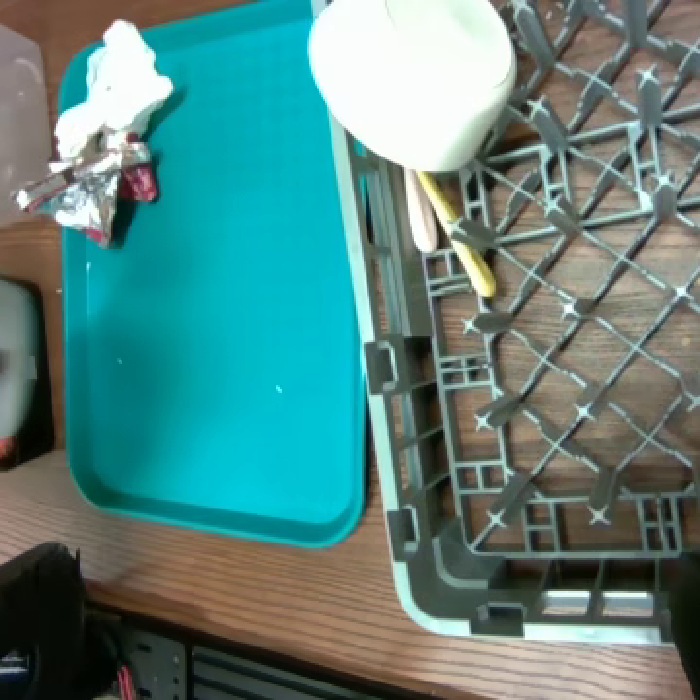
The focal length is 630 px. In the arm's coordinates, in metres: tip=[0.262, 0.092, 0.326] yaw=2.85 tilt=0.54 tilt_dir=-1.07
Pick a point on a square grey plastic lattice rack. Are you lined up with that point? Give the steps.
Square grey plastic lattice rack: at (599, 405)
Going straight down, the gripper lands at: (582, 375)
Error right in the image ≈ 0.010 m
Error up in the image ≈ -0.018 m
Image right, in the arm's axes = (cos(yaw), sin(yaw)) = (cos(2.85), sin(2.85)) = (-0.958, 0.287)
Image up, in the arm's axes = (-sin(yaw), cos(yaw)) = (-0.287, -0.958)
Move = error right × image right + error up × image up = 0.010 × (-0.958, 0.287) + (-0.018) × (-0.287, -0.958) = (-0.004, 0.020) m
Goal = tip + move = (0.262, 0.092) + (-0.004, 0.020) = (0.258, 0.112) m
Length of the move = √((-0.004)² + 0.020²) = 0.02040 m
Lined up (within 0.02 m)? 0.02040 ≥ 0.02, so no
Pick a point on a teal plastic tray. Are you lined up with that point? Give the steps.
Teal plastic tray: at (214, 376)
Going straight down, the gripper lands at: (582, 375)
Error right in the image ≈ -0.291 m
Error up in the image ≈ -0.015 m
Image right, in the arm's axes = (cos(yaw), sin(yaw)) = (cos(2.85), sin(2.85)) = (-0.958, 0.287)
Image up, in the arm's axes = (-sin(yaw), cos(yaw)) = (-0.287, -0.958)
Move = error right × image right + error up × image up = -0.291 × (-0.958, 0.287) + (-0.015) × (-0.287, -0.958) = (0.283, -0.069) m
Goal = tip + move = (0.262, 0.092) + (0.283, -0.069) = (0.545, 0.023) m
Length of the move = √(0.283² + (-0.069)²) = 0.291 m
Lined up (within 0.02 m)? 0.291 ≥ 0.02, so no
